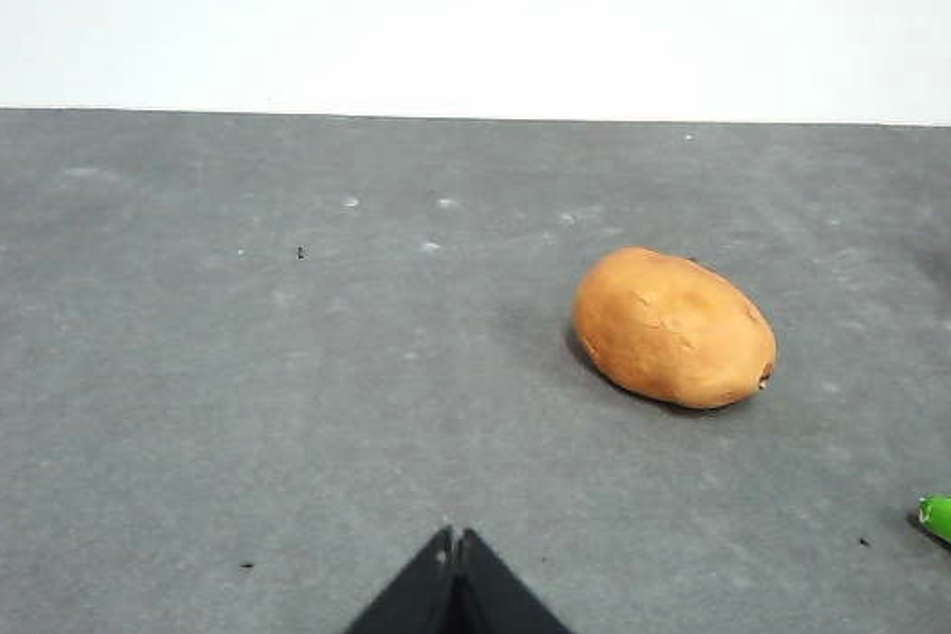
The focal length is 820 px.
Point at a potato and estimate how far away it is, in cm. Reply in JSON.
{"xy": [675, 327], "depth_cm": 33.7}
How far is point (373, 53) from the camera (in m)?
0.679
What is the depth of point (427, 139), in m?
0.658
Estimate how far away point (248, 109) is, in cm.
69.5
